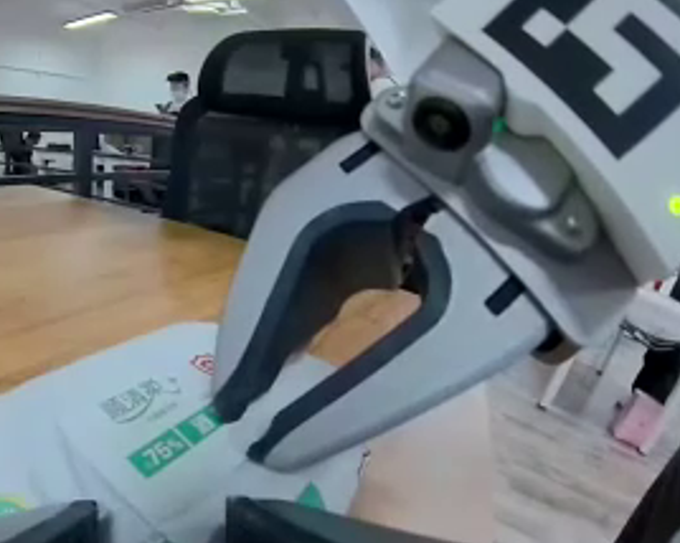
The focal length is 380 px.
<question>Given the spot at pixel (244, 523) and the spot at pixel (6, 1), return the one farther from the camera.</question>
<answer>The spot at pixel (6, 1).</answer>
<question>What distance separates the spot at pixel (376, 427) from the camera (cm)?</question>
<answer>Roughly 11.5cm.</answer>
<question>which is deeper the spot at pixel (97, 36) or the spot at pixel (227, 244)</question>
<answer>The spot at pixel (97, 36).</answer>
<question>please estimate depth for the spot at pixel (161, 366)
Measure in cm.</question>
<answer>Roughly 14.2cm.</answer>
